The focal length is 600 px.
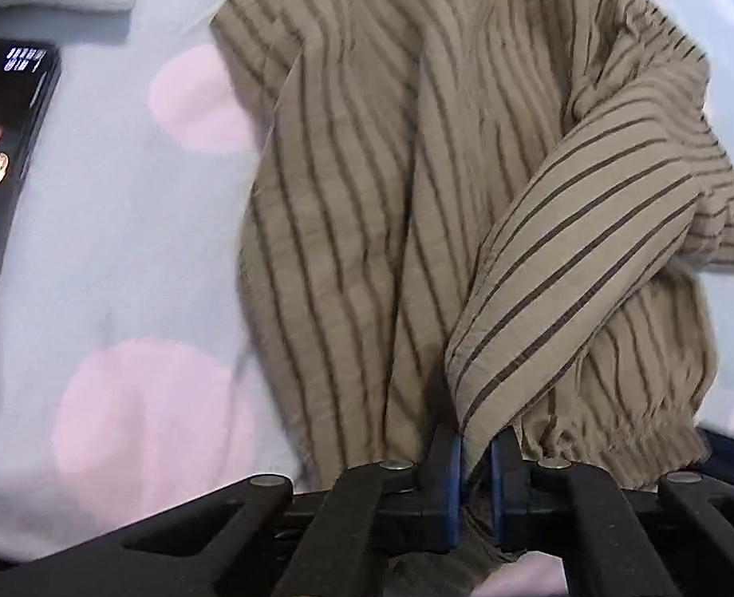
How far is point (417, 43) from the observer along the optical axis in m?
0.243

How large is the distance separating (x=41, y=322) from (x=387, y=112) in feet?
0.498

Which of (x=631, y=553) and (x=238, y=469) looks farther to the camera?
(x=238, y=469)

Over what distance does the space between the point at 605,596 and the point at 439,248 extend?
0.162m

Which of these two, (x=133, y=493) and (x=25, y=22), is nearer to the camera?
(x=133, y=493)

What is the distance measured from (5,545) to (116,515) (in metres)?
0.042

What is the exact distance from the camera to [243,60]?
24.1cm

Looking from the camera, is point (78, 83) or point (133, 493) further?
point (78, 83)

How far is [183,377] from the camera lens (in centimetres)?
19.4

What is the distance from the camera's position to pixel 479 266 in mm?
212

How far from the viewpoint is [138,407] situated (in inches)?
7.26

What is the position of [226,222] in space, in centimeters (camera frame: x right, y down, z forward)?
(-5.3, -2.8, 21.8)

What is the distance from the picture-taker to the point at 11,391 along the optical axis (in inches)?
6.62

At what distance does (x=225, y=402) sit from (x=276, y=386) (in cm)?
1.9

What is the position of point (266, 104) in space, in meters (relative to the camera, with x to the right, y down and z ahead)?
(-0.043, -0.078, 0.234)

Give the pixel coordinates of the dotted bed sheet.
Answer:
(140, 259)

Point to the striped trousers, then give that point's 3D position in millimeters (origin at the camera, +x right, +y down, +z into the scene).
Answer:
(443, 123), at (28, -68, 223)

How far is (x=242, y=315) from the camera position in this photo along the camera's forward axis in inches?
8.27

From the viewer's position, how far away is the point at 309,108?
0.698 feet
